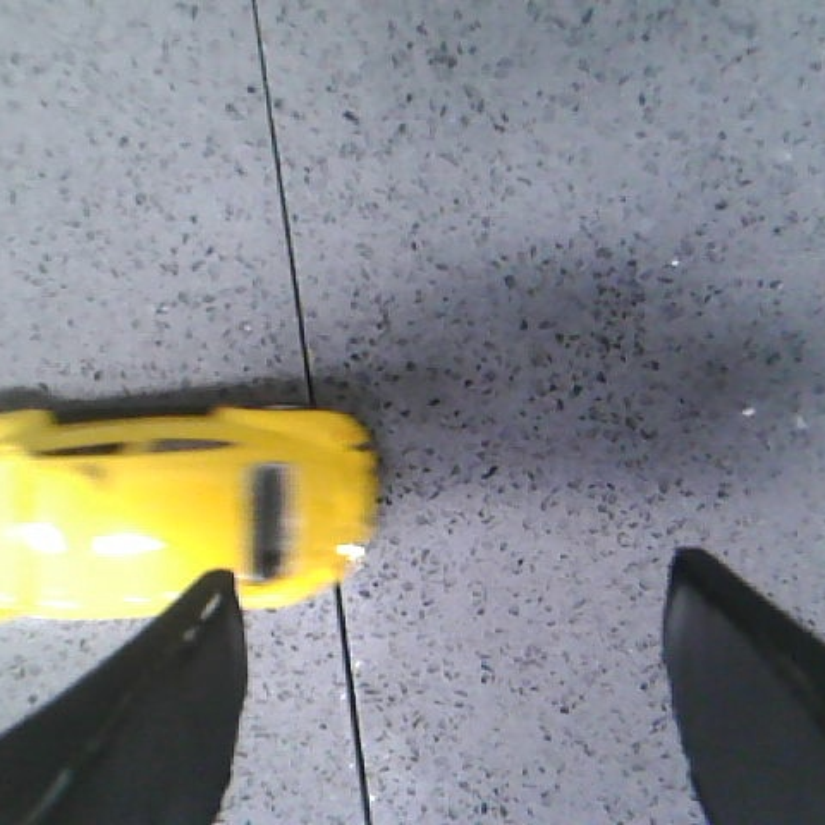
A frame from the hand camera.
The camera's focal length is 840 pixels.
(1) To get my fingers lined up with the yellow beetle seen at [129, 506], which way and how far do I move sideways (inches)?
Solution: Left: 2.9 in.
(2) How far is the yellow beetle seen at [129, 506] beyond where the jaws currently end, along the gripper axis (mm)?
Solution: 69 mm.
